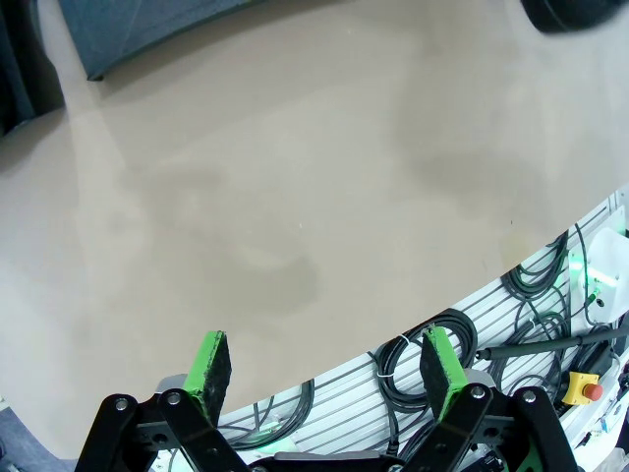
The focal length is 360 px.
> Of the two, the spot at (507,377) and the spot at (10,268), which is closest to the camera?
The spot at (10,268).
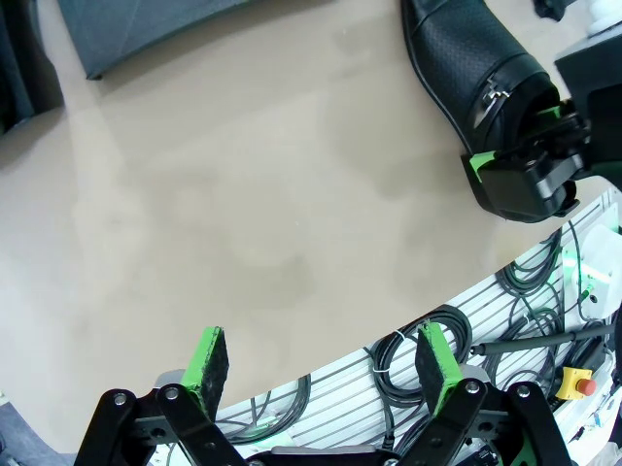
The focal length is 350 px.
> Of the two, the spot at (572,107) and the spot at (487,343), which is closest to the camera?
The spot at (572,107).
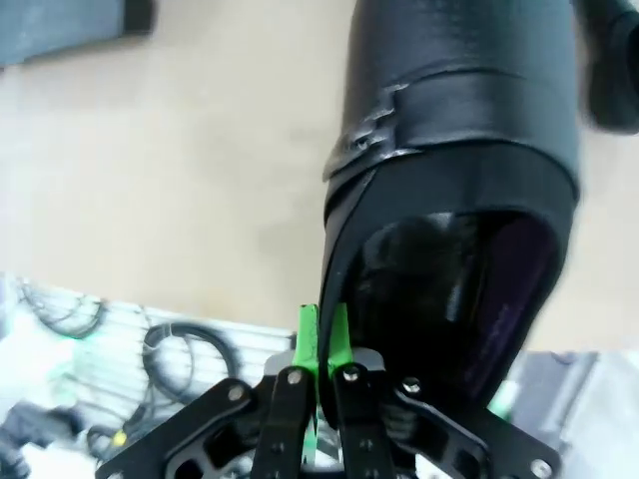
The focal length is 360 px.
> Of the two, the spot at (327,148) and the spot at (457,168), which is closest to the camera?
The spot at (457,168).
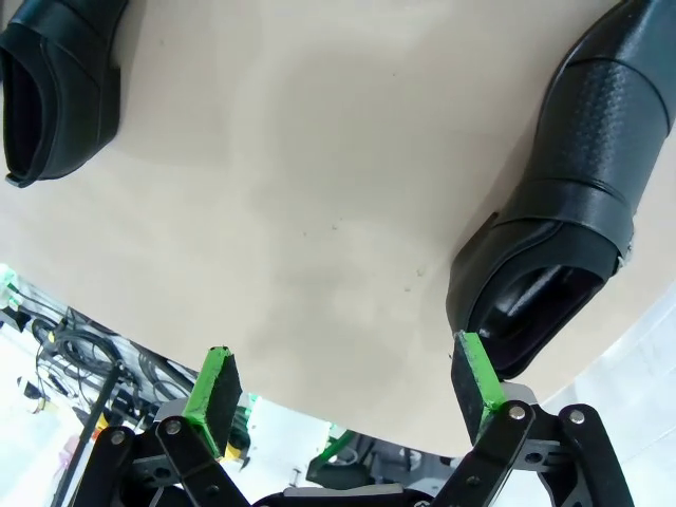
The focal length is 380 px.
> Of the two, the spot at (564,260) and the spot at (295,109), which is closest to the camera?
The spot at (564,260).
